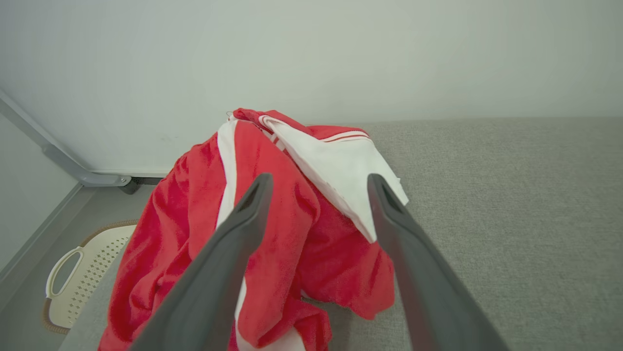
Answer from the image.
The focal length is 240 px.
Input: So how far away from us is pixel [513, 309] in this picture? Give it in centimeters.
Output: Roughly 14 cm
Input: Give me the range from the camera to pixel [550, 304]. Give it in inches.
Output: Roughly 5 in
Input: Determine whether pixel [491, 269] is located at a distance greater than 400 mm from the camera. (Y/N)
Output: N
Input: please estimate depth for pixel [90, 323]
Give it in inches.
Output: Roughly 8 in
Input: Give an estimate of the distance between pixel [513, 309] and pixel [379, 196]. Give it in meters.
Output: Roughly 0.13 m
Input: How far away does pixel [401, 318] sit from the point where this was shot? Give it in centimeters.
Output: Roughly 15 cm
